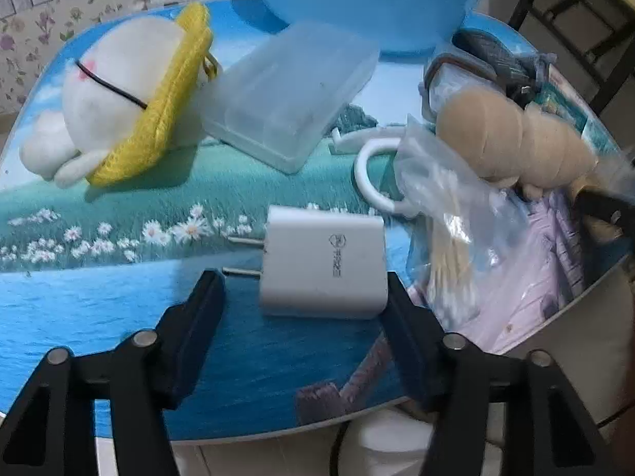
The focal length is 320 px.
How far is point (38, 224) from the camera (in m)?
0.132
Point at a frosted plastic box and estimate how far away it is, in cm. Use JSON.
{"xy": [274, 103], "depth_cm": 14.5}
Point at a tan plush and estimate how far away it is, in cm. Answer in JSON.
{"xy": [508, 145], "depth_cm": 12.5}
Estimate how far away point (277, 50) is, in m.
0.172
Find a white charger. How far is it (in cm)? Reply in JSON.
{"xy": [322, 265], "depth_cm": 10.5}
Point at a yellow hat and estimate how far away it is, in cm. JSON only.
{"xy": [140, 152], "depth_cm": 11.8}
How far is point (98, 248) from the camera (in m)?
0.129
